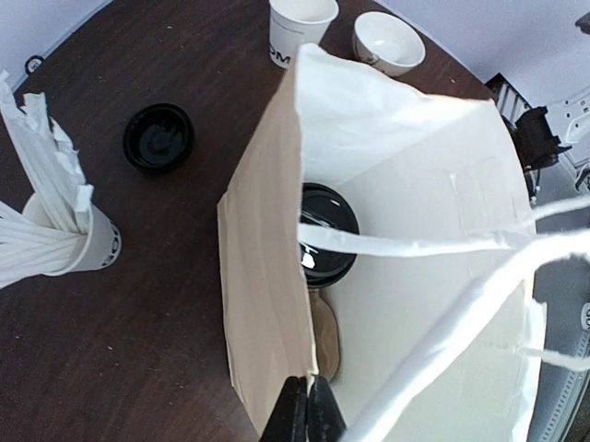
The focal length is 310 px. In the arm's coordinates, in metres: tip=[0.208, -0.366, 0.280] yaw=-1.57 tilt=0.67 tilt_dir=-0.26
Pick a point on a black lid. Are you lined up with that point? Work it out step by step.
Black lid: at (159, 140)
Spot straight below the gripper: (260, 324)
Error right in the image ≈ -0.137 m
Error up in the image ≈ 0.216 m
Image right, in the arm's axes = (cos(yaw), sin(yaw)) = (cos(-1.57), sin(-1.57)) = (0.001, -1.000)
Image up, in the arm's axes = (-sin(yaw), cos(yaw)) = (1.000, 0.001)
Move = error right * image right + error up * image up = -0.137 * (0.001, -1.000) + 0.216 * (1.000, 0.001) = (0.216, 0.137) m
Target = tip + move = (0.208, -0.366) + (0.216, 0.137) = (0.424, -0.229) m
Length of the move = sqrt(0.216^2 + 0.137^2) = 0.256 m
Lined up (within 0.02 m)? 0.256 >= 0.02, so no
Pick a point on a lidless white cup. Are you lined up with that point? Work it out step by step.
Lidless white cup: at (300, 22)
Spot straight below the gripper: (260, 324)
Error right in the image ≈ 0.023 m
Error up in the image ≈ 0.340 m
Image right, in the arm's axes = (cos(yaw), sin(yaw)) = (cos(-1.57), sin(-1.57)) = (0.001, -1.000)
Image up, in the arm's axes = (-sin(yaw), cos(yaw)) = (1.000, 0.001)
Move = error right * image right + error up * image up = 0.023 * (0.001, -1.000) + 0.340 * (1.000, 0.001) = (0.340, -0.023) m
Target = tip + move = (0.208, -0.366) + (0.340, -0.023) = (0.548, -0.389) m
Length of the move = sqrt(0.340^2 + (-0.023)^2) = 0.341 m
Lined up (within 0.02 m)? 0.341 >= 0.02, so no
